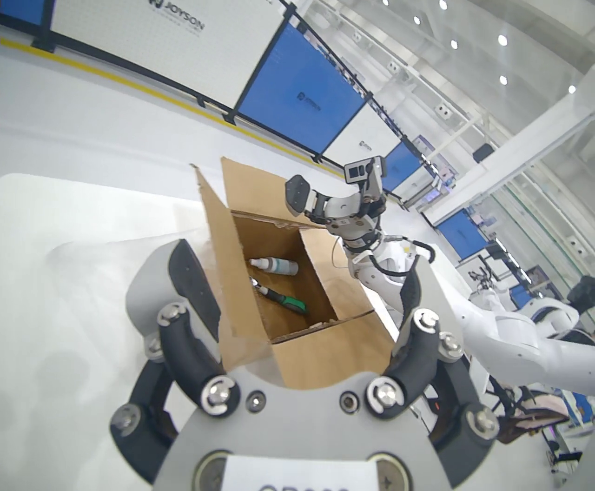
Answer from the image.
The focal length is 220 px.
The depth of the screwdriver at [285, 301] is 21 inches.
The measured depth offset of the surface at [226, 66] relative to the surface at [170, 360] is 76 inches.
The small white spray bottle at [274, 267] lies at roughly 22 inches from the camera.
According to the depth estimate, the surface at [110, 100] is 57 inches from the camera.
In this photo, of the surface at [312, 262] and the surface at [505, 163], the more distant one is the surface at [505, 163].
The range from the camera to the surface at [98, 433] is 10 inches.
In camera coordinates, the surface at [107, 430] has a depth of 10 inches.
